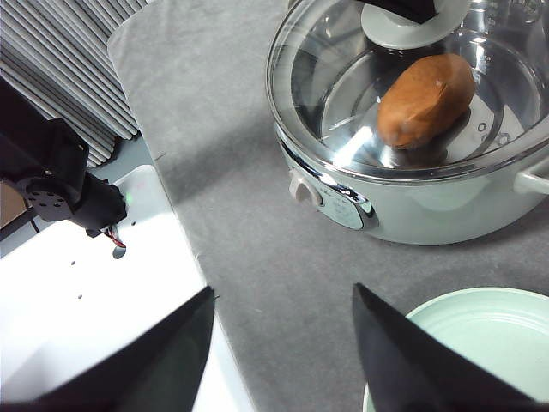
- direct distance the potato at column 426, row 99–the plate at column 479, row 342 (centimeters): 20
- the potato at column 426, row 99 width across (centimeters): 6
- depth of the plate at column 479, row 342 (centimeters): 31
